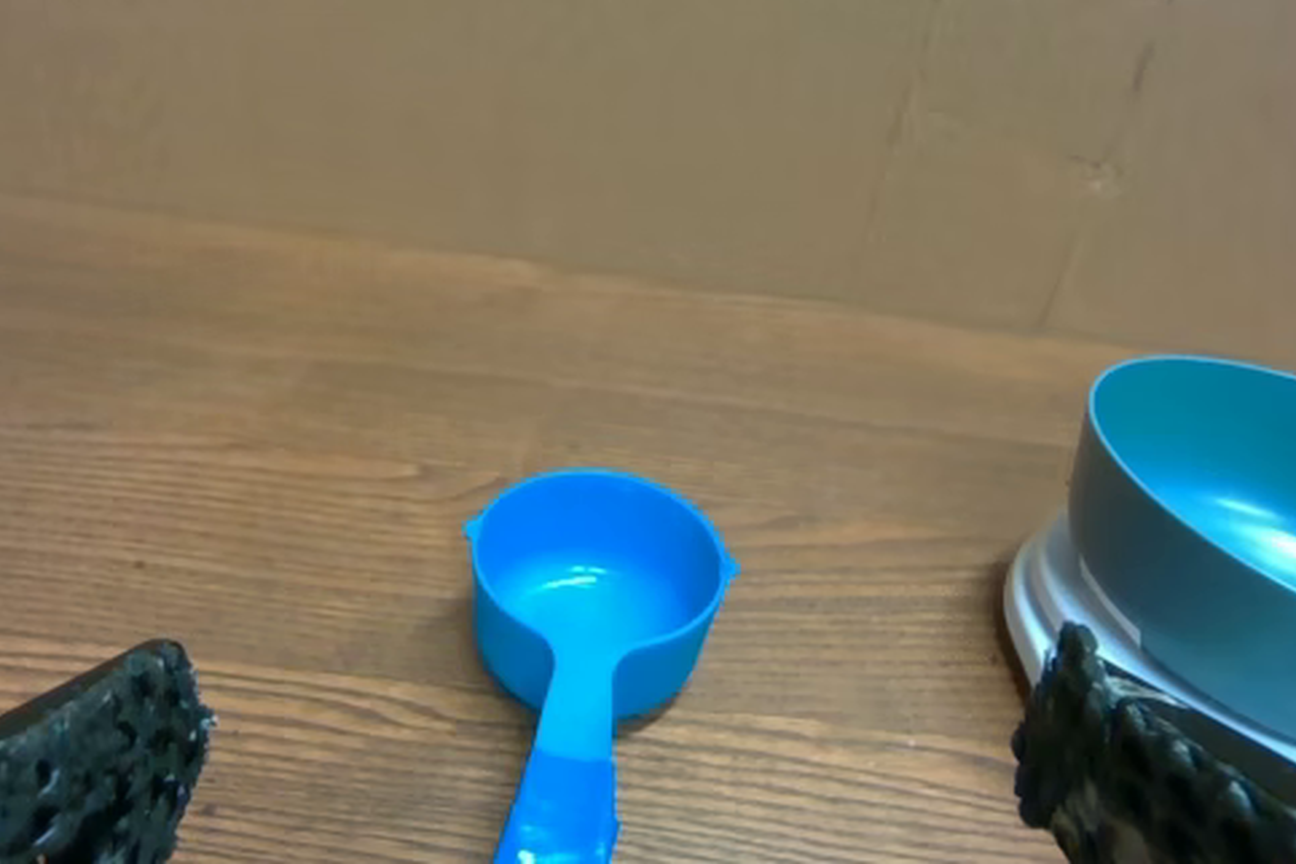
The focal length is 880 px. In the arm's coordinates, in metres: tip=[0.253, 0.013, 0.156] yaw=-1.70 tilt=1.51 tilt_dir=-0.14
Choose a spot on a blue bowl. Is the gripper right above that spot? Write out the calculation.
Blue bowl: pixel (1273, 543)
Spot straight below the gripper: below the picture
Offset right in the picture ~ 0.290 m
Offset up in the picture ~ 0.217 m
Picture right, in the arm's axes = (cos(yaw), sin(yaw)) = (cos(-1.70), sin(-1.70)) = (-0.129, -0.992)
Picture up, in the arm's axes = (-sin(yaw), cos(yaw)) = (0.992, -0.129)
Move = offset right * picture right + offset up * picture up = 0.290 * (-0.129, -0.992) + 0.217 * (0.992, -0.129) = (0.178, -0.316) m
Goal = tip + move = (0.253, 0.013) + (0.178, -0.316) = (0.431, -0.303) m
Distance to move = sqrt(0.178**2 + (-0.316)**2) = 0.363 m
Lined up (within 0.02 m)? 0.363 >= 0.02, so no
